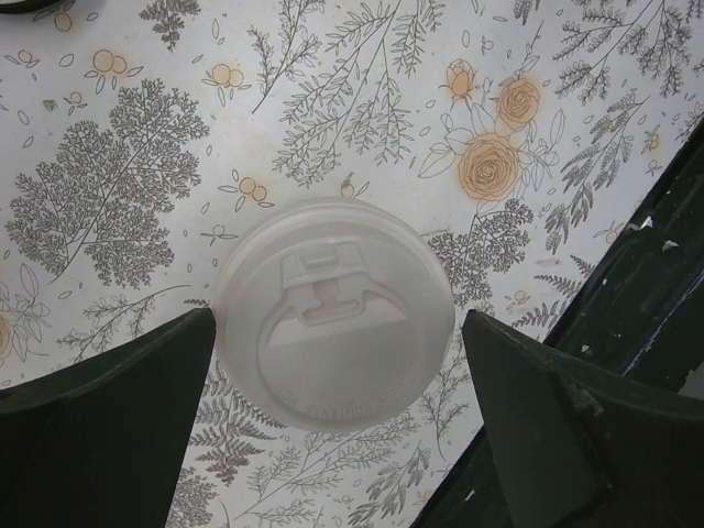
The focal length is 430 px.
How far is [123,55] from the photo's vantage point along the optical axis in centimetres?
22.3

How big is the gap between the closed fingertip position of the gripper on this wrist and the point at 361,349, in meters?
0.01

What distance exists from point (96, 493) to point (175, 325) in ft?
0.17

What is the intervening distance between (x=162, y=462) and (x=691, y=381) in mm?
398

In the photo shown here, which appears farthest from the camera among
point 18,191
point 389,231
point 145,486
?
point 18,191

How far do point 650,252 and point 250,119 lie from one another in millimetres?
284

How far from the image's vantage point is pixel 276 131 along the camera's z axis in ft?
0.80

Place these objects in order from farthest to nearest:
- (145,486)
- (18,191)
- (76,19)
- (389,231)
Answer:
(18,191) > (76,19) > (389,231) > (145,486)

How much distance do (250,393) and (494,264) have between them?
192 millimetres

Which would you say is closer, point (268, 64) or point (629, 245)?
point (268, 64)

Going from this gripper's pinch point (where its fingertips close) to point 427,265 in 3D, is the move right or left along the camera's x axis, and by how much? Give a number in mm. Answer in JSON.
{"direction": "right", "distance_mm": 30}

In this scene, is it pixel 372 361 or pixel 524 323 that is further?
pixel 524 323

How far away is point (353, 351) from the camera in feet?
0.49

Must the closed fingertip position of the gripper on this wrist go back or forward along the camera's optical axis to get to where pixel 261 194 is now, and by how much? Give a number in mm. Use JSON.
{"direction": "forward", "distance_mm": 104}

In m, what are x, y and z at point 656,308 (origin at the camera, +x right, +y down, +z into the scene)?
(0.231, 0.030, 0.314)

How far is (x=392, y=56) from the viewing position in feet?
0.79

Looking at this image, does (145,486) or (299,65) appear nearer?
(145,486)

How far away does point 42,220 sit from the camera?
9.51 inches

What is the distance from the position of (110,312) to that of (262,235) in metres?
0.17

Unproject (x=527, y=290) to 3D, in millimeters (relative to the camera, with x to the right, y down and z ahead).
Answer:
(126, 16, 295)

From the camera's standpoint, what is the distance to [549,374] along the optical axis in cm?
8.9

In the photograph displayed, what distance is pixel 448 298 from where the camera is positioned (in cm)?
15.4

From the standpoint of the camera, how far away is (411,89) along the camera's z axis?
246 millimetres

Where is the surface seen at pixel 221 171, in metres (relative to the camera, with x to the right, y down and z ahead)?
(-0.070, -0.055, 0.246)

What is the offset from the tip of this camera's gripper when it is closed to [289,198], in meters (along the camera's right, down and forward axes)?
(-0.030, -0.059, 0.106)

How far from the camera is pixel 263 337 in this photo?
14.6 centimetres

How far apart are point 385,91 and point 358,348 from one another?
0.16 metres
